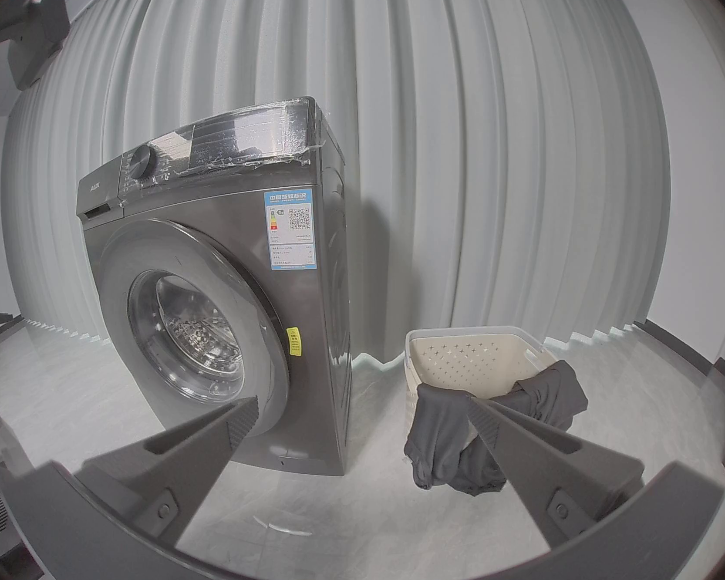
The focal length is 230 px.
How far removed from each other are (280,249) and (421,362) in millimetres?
529

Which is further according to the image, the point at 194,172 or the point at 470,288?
the point at 470,288

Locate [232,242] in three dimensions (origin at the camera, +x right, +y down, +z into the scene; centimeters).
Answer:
(-18.8, -6.8, 29.6)

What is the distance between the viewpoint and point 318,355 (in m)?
0.362

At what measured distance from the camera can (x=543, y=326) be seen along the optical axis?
3.090ft

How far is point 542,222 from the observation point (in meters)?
0.838

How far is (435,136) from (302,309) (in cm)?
78.9

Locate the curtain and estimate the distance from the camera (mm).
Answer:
(480, 126), 690 mm

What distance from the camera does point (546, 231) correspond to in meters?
0.840

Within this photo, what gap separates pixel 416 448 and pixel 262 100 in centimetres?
117.1

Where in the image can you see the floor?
(315, 509)

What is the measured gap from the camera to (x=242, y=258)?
30.5 centimetres

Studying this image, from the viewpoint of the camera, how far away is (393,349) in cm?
99.3

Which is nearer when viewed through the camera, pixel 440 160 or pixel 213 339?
pixel 213 339

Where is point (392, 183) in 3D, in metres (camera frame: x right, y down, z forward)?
(0.103, -0.363, 0.725)

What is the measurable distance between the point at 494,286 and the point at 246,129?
39.07 inches

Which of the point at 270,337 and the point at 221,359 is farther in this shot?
the point at 221,359

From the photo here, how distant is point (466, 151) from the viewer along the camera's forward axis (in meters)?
0.731

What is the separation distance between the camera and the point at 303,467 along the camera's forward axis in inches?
19.75
